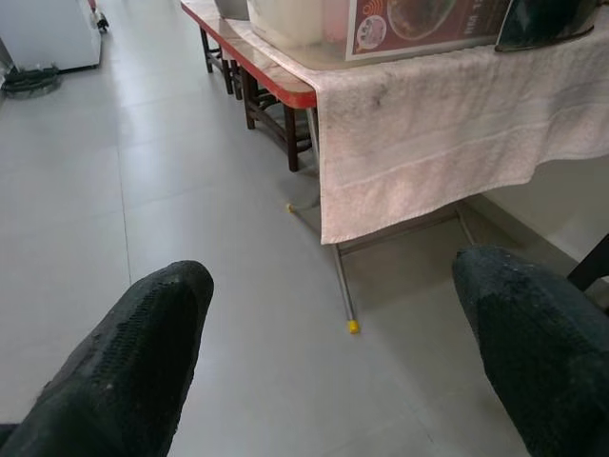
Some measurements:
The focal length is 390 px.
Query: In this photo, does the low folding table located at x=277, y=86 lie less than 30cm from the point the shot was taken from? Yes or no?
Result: no
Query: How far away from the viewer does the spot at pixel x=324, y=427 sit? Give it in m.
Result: 0.883m
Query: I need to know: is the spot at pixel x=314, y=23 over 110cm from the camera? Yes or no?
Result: no
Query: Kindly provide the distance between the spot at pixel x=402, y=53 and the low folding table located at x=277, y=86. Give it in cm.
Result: 16.2cm
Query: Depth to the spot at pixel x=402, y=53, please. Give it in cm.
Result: 48.2cm
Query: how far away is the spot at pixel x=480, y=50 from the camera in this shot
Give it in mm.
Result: 477mm
